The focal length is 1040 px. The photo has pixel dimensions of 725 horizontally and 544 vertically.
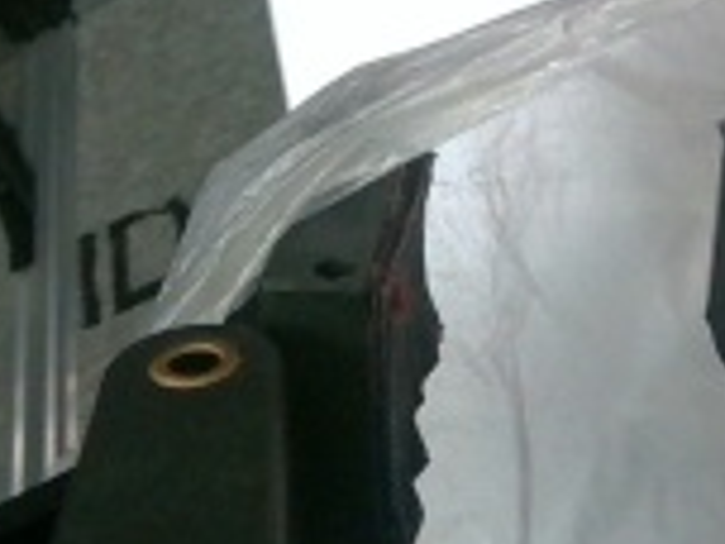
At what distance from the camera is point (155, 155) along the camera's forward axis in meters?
1.19

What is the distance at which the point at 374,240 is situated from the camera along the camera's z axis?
0.09m

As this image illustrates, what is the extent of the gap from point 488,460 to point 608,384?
26 millimetres

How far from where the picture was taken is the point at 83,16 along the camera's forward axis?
4.388 ft

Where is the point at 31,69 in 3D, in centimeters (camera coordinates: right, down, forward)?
(-41.4, -25.8, 134.1)

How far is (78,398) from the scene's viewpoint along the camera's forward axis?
110.0 cm

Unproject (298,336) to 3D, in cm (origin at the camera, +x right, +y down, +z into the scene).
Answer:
(-0.5, 0.5, 8.0)

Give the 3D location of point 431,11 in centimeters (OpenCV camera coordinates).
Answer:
(1.6, -6.1, 23.8)

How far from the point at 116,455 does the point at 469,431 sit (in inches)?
5.48

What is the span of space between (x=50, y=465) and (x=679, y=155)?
985 mm

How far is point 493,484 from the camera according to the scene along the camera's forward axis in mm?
194

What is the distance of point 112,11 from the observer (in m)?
1.32

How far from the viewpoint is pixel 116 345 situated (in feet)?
3.63

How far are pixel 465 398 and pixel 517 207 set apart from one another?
3.9cm

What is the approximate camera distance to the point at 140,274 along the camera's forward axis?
3.697ft

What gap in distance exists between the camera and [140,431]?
0.226 feet
